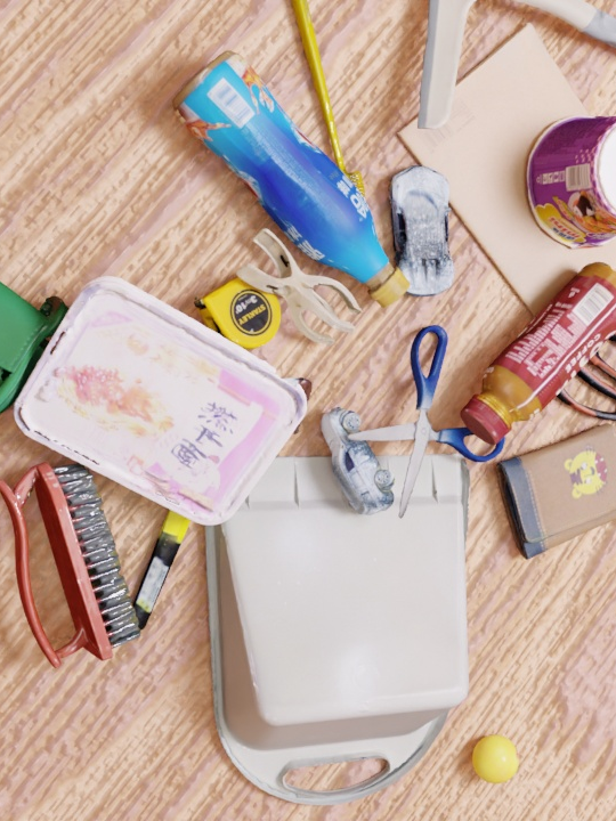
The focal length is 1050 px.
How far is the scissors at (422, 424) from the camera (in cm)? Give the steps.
Opposite edges: (417, 333), (495, 459)
True size across the line of sight ≈ 11.9 cm
Apparent size = √((495 - 417)² + (459 - 333)²) = 148 px
Depth = focal length · true size / apparent size = 1050 · 11.9 / 148 = 84.4 cm
